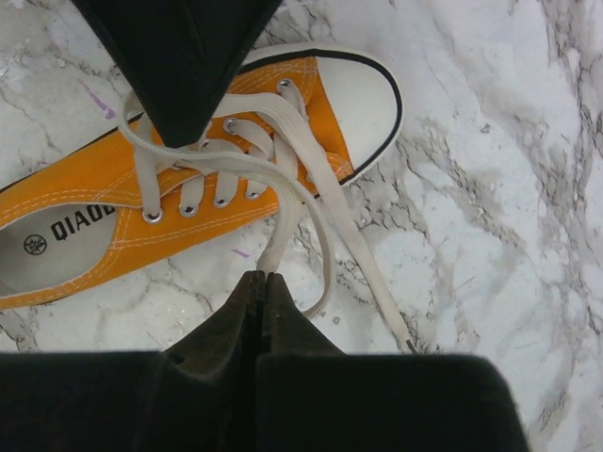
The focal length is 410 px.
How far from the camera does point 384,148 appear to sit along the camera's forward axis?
0.229 metres

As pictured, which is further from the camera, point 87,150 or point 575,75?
point 575,75

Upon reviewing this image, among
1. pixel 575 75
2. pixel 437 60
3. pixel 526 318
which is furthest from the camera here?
pixel 526 318

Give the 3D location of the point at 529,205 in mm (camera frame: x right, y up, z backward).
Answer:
(166, 15, -305)

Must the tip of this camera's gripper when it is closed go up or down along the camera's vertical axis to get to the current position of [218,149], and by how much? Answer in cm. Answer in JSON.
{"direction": "up", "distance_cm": 5.7}

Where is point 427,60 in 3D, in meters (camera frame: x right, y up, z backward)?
(0.080, 0.106, -0.265)

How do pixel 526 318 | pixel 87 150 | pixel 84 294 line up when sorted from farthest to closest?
pixel 526 318, pixel 84 294, pixel 87 150

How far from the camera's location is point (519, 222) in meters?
0.307

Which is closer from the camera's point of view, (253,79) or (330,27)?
(253,79)

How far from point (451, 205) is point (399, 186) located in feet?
0.139

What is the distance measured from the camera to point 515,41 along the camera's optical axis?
27.6 centimetres

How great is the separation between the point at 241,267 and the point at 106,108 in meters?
0.124

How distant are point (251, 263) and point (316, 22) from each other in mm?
153

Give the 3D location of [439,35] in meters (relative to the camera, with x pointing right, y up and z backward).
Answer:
(0.087, 0.121, -0.263)

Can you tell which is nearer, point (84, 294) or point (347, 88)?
point (347, 88)

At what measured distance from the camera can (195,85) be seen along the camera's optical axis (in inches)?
5.00

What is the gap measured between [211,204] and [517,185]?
0.735 feet

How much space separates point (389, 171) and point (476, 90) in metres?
0.079

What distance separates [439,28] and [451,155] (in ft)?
0.266

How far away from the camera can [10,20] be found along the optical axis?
20.7cm

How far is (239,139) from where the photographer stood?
0.202 m

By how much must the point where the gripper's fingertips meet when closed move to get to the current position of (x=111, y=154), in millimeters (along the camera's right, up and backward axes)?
(-78, 54, -42)

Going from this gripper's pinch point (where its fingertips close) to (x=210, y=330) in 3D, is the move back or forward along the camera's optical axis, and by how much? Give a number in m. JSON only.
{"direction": "back", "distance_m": 0.060}

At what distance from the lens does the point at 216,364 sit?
0.068m

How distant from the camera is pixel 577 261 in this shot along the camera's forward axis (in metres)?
0.326

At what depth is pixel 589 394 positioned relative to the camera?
35.9 centimetres

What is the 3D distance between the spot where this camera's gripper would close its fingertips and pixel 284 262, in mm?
122
